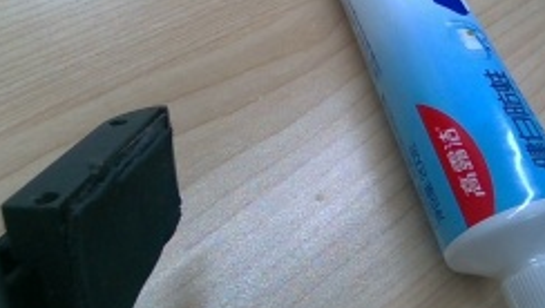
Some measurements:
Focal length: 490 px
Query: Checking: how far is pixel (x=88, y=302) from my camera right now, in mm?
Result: 73 mm.
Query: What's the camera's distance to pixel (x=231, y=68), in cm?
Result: 16.5 cm.
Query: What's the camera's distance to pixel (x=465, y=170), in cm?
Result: 11.2 cm.
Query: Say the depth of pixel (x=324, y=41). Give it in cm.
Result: 17.4 cm.
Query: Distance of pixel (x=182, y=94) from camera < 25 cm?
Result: Yes.
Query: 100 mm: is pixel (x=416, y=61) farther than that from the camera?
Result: Yes.
